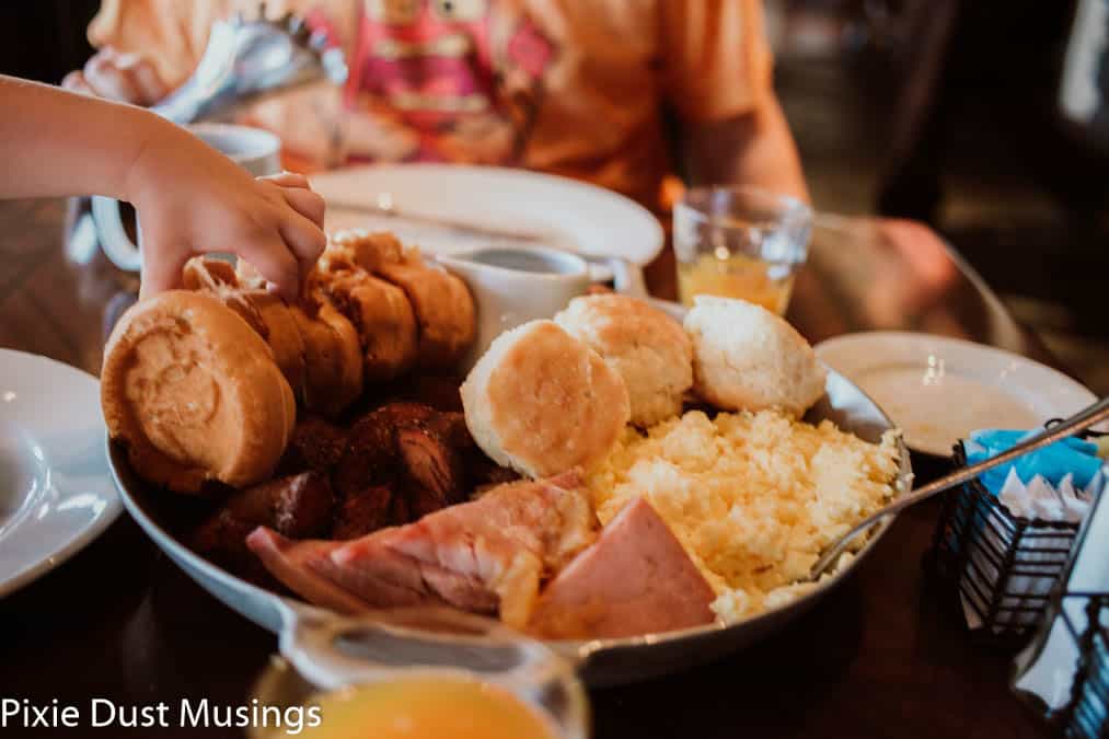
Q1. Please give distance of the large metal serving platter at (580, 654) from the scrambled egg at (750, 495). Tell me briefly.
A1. 133 mm

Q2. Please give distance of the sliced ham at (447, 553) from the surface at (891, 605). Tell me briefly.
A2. 190 mm

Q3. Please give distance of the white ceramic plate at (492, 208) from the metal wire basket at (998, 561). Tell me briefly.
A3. 495 mm

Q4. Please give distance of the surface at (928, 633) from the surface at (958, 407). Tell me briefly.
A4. 211 mm

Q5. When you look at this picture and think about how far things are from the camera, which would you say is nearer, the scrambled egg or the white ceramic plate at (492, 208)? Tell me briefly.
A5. Closer: the scrambled egg

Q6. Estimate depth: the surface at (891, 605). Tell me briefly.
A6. It's 560 mm away.

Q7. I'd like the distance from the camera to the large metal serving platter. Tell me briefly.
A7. Looks like 455 mm.

